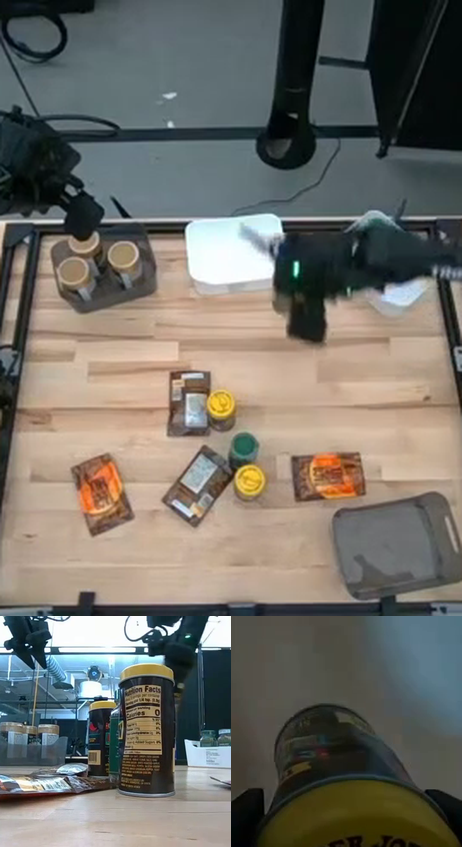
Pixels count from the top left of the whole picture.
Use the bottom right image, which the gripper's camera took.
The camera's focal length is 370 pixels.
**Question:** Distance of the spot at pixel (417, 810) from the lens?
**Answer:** 8cm.

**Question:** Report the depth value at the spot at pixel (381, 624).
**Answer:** 30cm.

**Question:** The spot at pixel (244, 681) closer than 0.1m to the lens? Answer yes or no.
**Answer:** No.

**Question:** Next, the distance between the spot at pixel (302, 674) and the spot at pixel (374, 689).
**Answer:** 6cm.

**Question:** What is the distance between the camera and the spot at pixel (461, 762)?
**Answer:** 31cm.

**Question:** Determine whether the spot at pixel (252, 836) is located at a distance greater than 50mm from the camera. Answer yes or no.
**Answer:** Yes.

